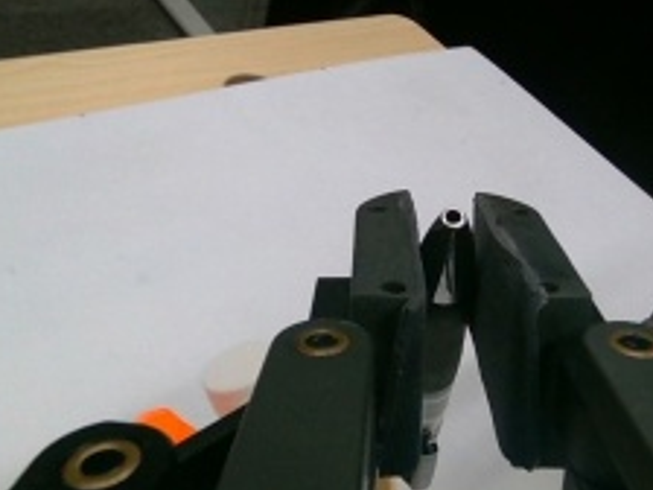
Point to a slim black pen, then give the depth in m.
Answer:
(444, 316), 0.117 m

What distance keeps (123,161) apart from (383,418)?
372mm

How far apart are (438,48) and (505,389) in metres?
0.62

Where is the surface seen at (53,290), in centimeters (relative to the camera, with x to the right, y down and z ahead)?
(-14.0, 2.3, 34.7)

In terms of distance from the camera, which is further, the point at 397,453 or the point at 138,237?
the point at 138,237

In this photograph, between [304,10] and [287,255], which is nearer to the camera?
[287,255]

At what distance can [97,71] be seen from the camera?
0.51m

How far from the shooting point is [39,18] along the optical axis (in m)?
1.58

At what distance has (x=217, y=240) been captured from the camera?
393 mm

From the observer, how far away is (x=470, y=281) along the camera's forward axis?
0.376 ft

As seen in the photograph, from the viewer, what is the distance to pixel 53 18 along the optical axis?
5.227 ft

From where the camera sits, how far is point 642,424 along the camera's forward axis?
5.9 centimetres

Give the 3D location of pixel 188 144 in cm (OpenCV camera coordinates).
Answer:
(-9.3, -6.9, 44.5)

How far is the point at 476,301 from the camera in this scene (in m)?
0.11

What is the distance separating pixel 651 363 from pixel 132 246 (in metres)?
0.34

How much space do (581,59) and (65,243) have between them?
2.915 ft

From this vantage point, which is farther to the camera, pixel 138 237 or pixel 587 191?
pixel 587 191

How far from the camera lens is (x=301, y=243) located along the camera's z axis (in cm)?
40.6
